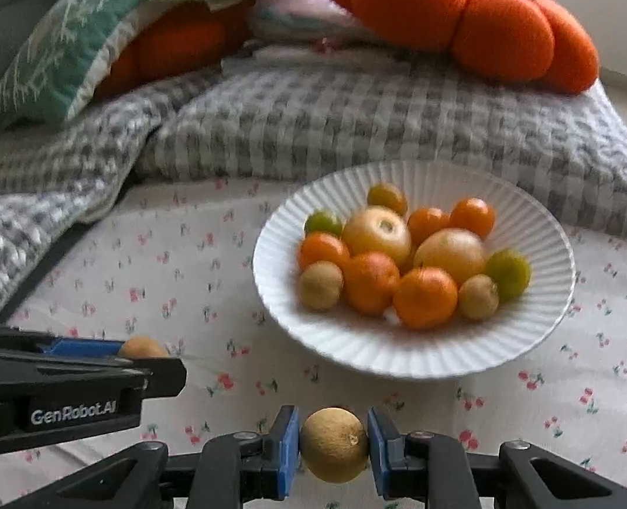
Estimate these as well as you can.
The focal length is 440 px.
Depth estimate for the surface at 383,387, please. 249 millimeters
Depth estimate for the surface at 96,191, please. 431 millimeters
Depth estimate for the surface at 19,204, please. 408 millimeters
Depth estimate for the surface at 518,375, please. 244 millimeters
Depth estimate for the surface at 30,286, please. 368 millimeters
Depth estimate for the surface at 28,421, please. 90 millimeters
